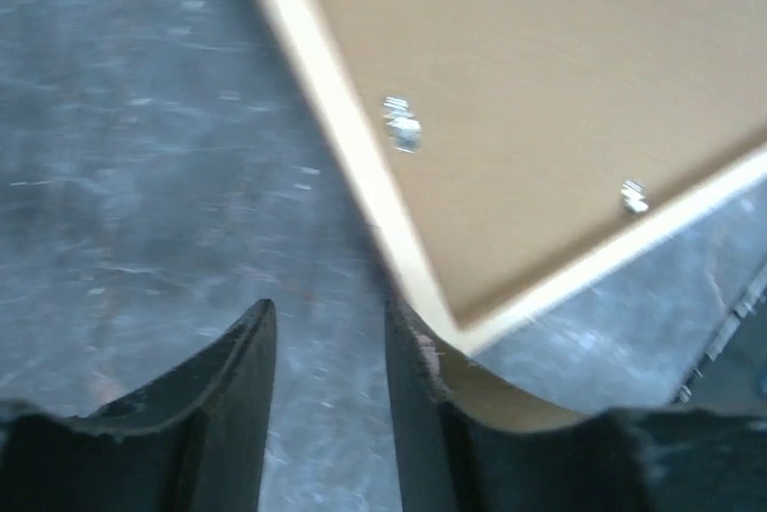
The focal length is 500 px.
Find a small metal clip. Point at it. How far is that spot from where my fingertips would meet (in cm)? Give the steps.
Where the fingertips would meet: at (328, 308), depth ≈ 14.9 cm
Small metal clip: at (404, 127), depth ≈ 20.8 cm
Forward = object depth − fingertip depth = 20.8 − 14.9 = 5.9 cm
Right of the fingertips ≈ 3.1 cm
Down from the fingertips ≈ -6.8 cm
Distance = √(forward² + right² + down²) = √(5.9² + 3.1² + (-6.8)²) = 9.5 cm
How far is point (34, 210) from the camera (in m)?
0.189
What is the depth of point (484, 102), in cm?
21.4
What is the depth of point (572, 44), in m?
0.217
